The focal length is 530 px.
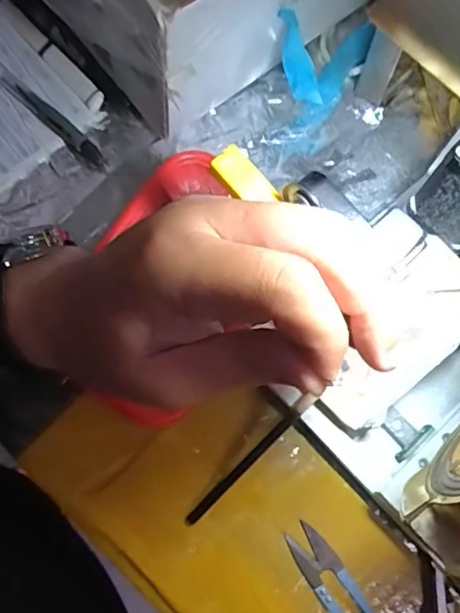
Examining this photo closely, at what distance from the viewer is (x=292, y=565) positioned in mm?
298

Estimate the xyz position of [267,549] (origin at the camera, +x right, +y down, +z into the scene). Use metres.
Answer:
(0.022, 0.143, 0.301)

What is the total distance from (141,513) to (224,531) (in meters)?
0.050

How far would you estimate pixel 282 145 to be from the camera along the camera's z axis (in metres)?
0.394

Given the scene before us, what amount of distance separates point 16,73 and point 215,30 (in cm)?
18.0

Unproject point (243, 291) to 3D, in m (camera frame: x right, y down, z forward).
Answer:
(0.004, -0.004, 0.160)

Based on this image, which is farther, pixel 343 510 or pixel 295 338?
pixel 343 510

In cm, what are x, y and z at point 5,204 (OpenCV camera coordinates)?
(-15.3, -6.9, 36.6)

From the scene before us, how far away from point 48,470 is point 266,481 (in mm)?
129

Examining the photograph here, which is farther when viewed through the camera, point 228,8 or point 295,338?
point 228,8

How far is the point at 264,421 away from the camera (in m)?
0.320

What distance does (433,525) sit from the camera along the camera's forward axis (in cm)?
18.8

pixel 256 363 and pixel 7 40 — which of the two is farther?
pixel 7 40

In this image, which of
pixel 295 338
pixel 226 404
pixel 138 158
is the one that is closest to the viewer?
pixel 295 338

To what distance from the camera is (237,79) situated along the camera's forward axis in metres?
0.364

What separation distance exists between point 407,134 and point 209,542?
30.9 centimetres

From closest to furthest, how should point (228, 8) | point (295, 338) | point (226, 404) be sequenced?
point (295, 338)
point (228, 8)
point (226, 404)

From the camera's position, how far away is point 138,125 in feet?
1.278

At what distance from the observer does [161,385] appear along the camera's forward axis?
195 mm

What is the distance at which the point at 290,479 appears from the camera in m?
0.309

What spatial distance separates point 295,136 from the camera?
39.1 centimetres

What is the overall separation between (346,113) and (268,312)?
276mm

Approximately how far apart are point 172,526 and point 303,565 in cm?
8.0
